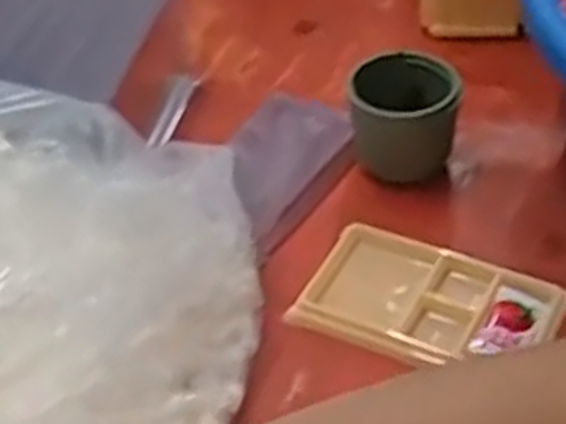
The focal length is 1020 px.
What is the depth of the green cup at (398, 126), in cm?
63.5
